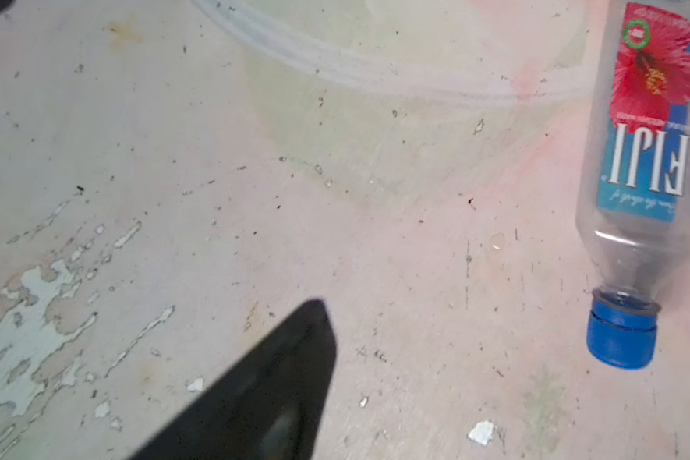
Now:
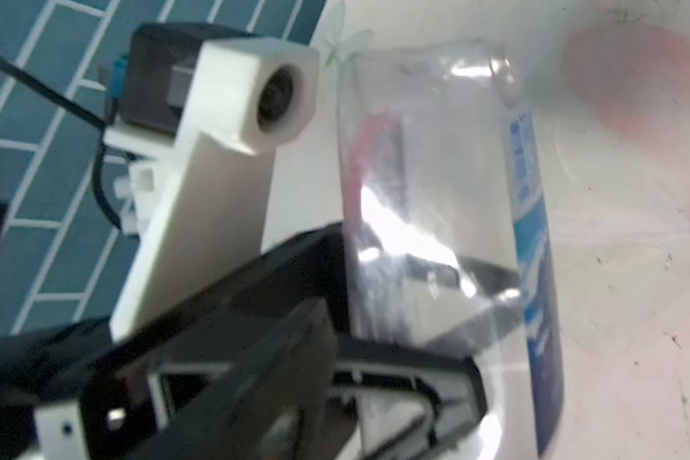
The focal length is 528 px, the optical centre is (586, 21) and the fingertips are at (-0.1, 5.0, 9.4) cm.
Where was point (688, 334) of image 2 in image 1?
[485, 197]
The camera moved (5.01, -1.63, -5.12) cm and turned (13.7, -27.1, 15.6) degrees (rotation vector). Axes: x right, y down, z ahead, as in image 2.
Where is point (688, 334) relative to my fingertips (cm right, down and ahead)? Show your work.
Match in image 1: (485, 197)
Lens distortion: small
With the camera's turn undone = (485, 197) rotated by (-13.7, 27.1, -15.6) degrees = (823, 354)
Disparity in x = 823 - 688 = 135 px
Pixels from centre = 823 - 586 = 237 px
Depth = (focal length × move right - pixels from centre × move ahead) / disparity = (528 × 5.01 - 237 × (-5.12)) / 135 = (2645.28 - (-1213.44)) / 135 = 3858.72 / 135 = 28.6 cm
Right of the camera ≈ 5.5 cm
Down from the camera ≈ 15.8 cm
Offset = (right, down, depth) - fingertips = (5.5, 15.8, 28.6) - (-0.1, 5.0, 9.4) = (5.6, 10.8, 19.2) cm
Between the fingers? no
